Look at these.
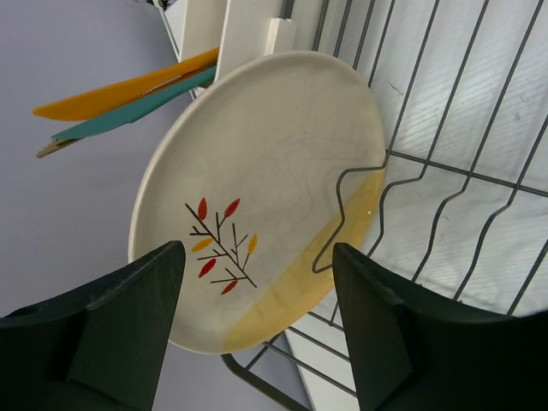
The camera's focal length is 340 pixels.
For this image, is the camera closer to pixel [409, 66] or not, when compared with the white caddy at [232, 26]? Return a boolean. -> false
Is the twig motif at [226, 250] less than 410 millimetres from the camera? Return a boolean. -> true
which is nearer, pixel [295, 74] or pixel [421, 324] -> pixel [421, 324]
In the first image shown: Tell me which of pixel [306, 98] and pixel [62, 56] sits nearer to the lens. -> pixel [306, 98]
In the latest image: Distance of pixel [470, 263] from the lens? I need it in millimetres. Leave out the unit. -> 270
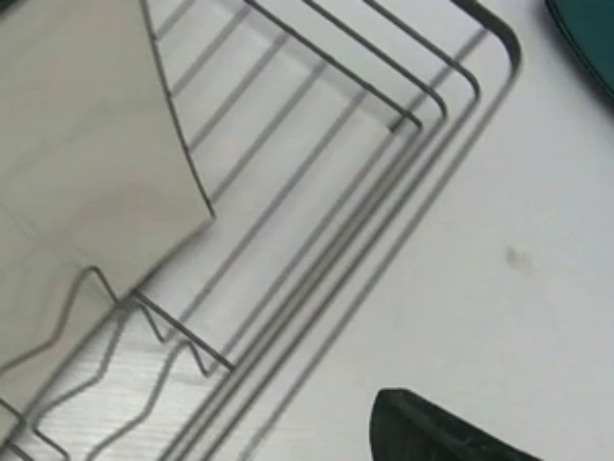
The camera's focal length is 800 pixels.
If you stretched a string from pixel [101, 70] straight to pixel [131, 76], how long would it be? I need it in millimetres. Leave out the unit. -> 20
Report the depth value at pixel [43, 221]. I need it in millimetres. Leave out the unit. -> 328
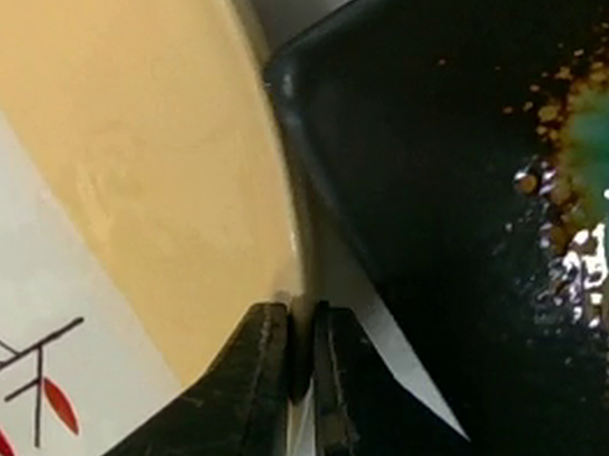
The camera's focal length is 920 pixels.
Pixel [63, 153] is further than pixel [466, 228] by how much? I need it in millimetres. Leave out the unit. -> 52
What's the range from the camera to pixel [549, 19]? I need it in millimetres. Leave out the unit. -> 112
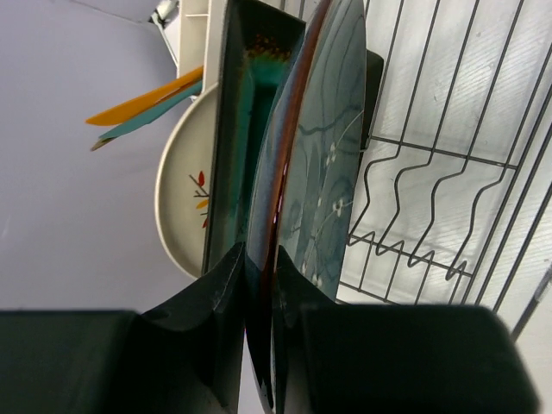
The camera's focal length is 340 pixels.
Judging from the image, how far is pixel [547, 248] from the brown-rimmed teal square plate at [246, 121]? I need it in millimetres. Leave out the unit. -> 302
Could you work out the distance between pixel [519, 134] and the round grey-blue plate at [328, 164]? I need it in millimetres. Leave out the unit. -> 226
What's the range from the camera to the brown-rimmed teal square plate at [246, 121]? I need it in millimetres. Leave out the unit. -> 205
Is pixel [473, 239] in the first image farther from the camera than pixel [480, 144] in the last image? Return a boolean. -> false
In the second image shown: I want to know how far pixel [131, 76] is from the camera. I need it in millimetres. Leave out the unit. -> 327
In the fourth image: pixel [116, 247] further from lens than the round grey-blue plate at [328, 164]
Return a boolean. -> true
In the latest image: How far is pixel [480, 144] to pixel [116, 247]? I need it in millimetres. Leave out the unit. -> 366
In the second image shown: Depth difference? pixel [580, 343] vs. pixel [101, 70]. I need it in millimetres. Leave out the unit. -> 204
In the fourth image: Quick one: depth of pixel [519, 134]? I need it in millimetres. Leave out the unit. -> 296
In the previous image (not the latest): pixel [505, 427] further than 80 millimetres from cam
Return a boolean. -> true
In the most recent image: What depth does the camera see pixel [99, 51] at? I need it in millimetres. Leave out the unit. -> 402
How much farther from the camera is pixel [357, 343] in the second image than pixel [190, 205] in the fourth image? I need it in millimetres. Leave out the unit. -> 212
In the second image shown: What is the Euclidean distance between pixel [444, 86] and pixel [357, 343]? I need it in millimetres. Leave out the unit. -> 182
